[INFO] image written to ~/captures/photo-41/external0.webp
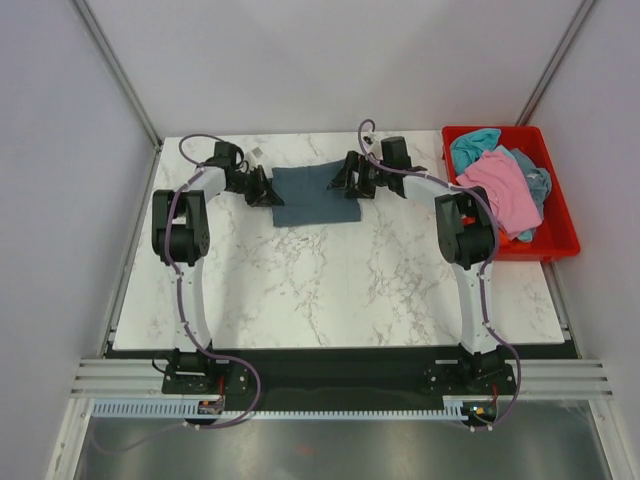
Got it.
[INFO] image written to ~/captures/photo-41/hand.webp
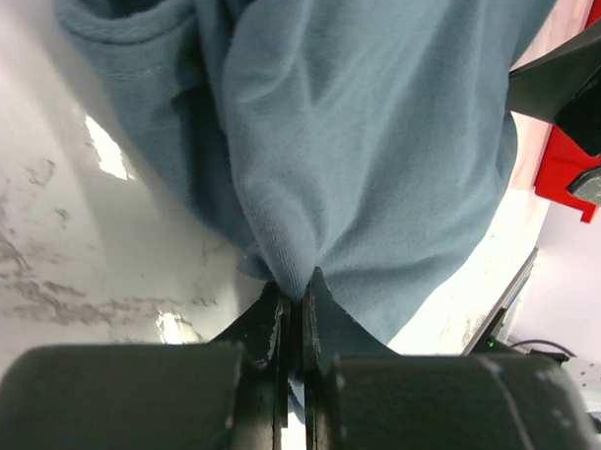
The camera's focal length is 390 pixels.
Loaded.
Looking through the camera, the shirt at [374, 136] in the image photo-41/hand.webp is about 149 mm away.
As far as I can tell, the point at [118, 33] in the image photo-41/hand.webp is 84 mm from the camera.
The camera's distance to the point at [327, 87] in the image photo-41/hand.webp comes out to 117 mm.
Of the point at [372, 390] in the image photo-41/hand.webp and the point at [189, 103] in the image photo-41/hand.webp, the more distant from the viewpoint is the point at [189, 103] in the image photo-41/hand.webp.
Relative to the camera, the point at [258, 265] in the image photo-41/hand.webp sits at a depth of 129 mm.
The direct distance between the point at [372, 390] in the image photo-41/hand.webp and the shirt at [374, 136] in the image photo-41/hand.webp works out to 129 mm.
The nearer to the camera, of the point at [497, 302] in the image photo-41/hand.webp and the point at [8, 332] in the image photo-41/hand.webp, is the point at [8, 332] in the image photo-41/hand.webp.
